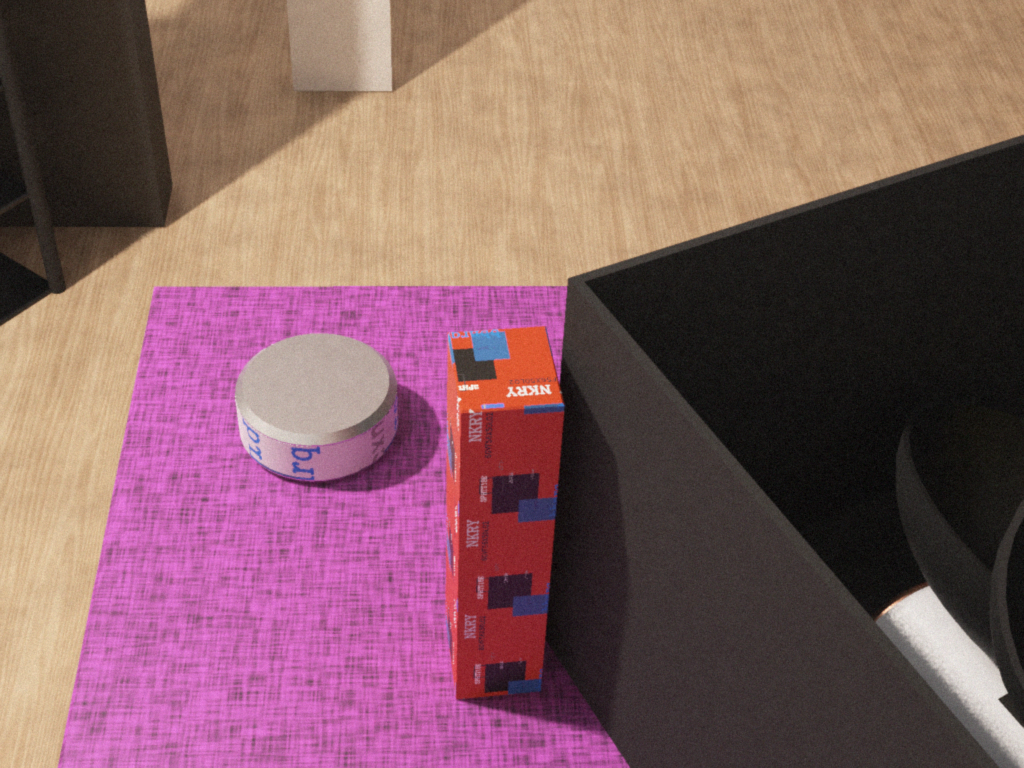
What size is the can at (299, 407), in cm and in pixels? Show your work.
Real size ≈ 8.2 cm
Edges: (237, 410), (396, 404)
Size in the image = √((396 - 237)² + (410 - 404)²) = 159 px
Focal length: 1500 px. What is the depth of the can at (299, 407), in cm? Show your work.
Distance from the camera = focal length · real size / size in the image = 1500 · 8.2 / 159 = 77.4 cm
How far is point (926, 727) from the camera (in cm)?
43.8
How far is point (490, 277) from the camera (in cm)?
204.7
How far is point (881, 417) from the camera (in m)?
0.736
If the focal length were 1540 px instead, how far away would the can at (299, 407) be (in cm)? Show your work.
Distance from the camera = focal length · real size / size in the image = 1540 · 8.2 / 159 = 79.4 cm
